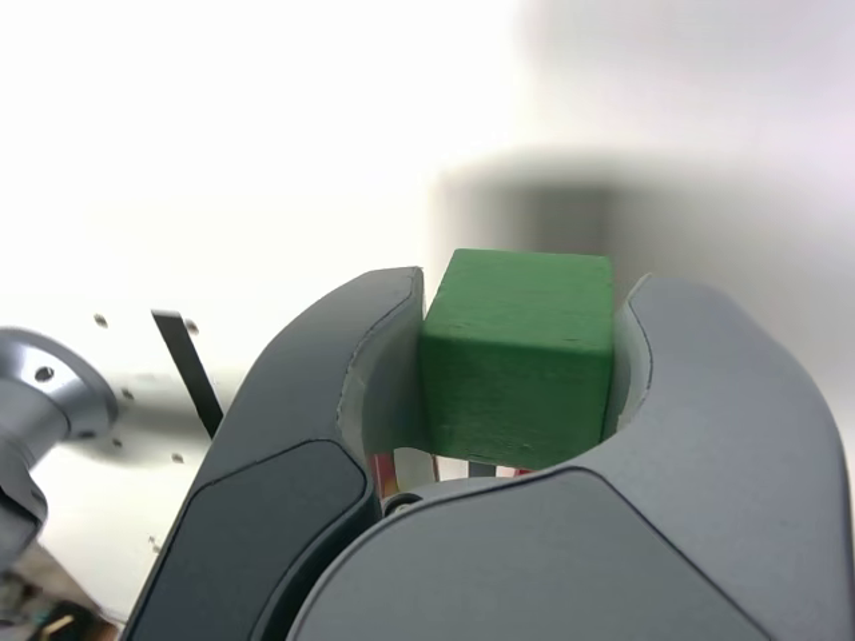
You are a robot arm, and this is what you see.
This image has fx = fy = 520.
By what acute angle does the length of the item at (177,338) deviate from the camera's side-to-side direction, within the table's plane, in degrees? 85 deg
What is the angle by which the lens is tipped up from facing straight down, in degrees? 39 deg
